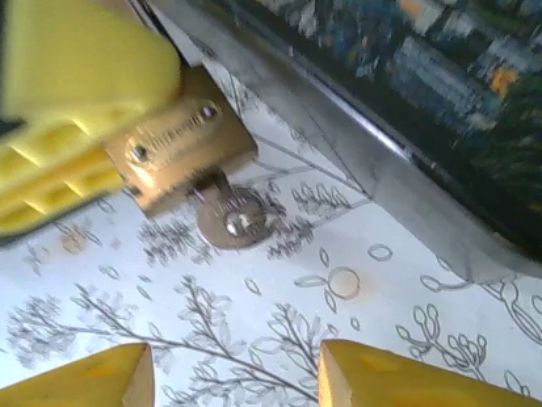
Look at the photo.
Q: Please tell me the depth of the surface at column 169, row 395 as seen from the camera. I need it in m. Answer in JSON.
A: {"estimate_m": 0.16}
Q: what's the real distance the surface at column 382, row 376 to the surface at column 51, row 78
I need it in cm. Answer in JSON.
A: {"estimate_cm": 8}
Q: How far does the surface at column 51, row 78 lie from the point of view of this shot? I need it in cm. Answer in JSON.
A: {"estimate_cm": 9}
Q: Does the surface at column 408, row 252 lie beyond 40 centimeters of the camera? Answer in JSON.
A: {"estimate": false}
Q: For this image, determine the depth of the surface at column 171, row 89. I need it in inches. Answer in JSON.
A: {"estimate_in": 4}
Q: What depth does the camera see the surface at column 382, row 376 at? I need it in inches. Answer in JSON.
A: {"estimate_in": 3}
